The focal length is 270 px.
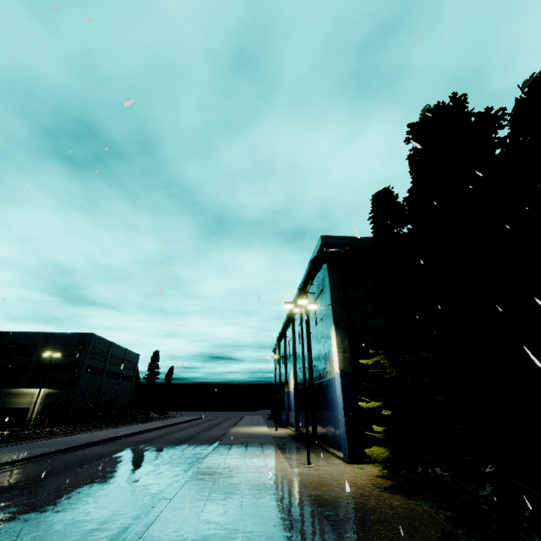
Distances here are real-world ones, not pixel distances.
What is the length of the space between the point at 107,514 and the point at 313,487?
7.84m

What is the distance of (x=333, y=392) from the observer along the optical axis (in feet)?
69.3

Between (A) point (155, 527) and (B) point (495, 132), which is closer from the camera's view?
(A) point (155, 527)

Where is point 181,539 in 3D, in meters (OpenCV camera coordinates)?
(-2.24, 6.78, 6.81)

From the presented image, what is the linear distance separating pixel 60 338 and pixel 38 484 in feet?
153

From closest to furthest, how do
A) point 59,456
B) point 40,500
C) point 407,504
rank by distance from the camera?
1. point 407,504
2. point 40,500
3. point 59,456

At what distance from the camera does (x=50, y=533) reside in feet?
25.5

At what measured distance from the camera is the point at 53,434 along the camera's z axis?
29484 mm

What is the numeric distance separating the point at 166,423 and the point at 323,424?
129ft

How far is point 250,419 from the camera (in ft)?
202

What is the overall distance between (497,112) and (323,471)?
1796 cm

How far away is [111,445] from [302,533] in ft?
83.7

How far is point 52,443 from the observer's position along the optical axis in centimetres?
2414

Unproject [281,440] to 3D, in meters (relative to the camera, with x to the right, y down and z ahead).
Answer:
(1.06, 17.03, 27.05)

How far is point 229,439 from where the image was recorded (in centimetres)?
2622

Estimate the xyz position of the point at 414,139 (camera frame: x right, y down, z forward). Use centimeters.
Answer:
(618, -560, 1159)

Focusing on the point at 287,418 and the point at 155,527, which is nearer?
the point at 155,527

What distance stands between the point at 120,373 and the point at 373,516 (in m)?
67.7

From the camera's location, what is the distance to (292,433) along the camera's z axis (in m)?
34.3

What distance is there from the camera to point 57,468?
51.7ft

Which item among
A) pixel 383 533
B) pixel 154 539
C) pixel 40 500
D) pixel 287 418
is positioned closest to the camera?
pixel 154 539

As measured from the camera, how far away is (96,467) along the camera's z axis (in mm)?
16172

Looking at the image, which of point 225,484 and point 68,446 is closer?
point 225,484
